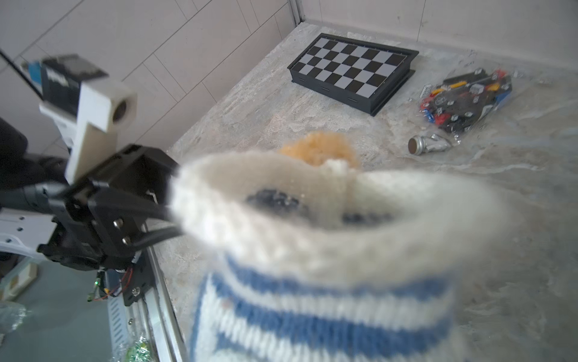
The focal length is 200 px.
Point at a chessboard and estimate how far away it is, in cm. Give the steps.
Location: (354, 71)
Edges: (337, 100), (362, 41)
Size in the image = √((362 − 337)² + (100 − 41)²) = 64 px
Physical size ≈ 13.6 cm
Distance = focal length × physical size / size in the image = 200 × 13.6 / 64 = 42.5 cm
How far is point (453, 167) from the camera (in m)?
0.307
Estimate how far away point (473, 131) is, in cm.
31.8
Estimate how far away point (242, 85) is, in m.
0.620
